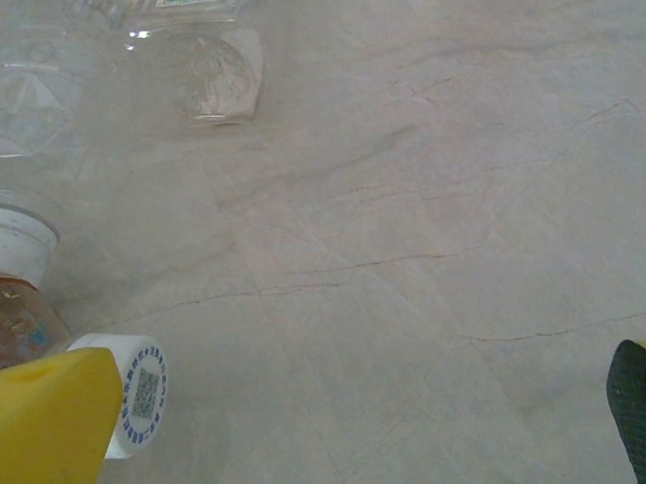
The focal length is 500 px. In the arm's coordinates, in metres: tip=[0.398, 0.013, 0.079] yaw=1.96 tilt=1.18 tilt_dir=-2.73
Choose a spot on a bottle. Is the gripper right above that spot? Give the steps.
Bottle: at (201, 22)
Spot straight below the gripper: (376, 457)
Gap right in the image ≈ -0.064 m
Gap up in the image ≈ 0.142 m
Image right, in the arm's axes = (cos(yaw), sin(yaw)) = (cos(1.96), sin(1.96)) = (-0.379, 0.925)
Image up, in the arm's axes = (-sin(yaw), cos(yaw)) = (-0.925, -0.379)
Move = gap right · image right + gap up · image up = -0.064 · (-0.379, 0.925) + 0.142 · (-0.925, -0.379) = (-0.107, -0.113) m
Goal = tip + move = (0.398, 0.013) + (-0.107, -0.113) = (0.291, -0.100) m
Length of the move = √((-0.107)² + (-0.113)²) = 0.156 m
Lined up (within 0.02 m)? 0.156 ≥ 0.02, so no
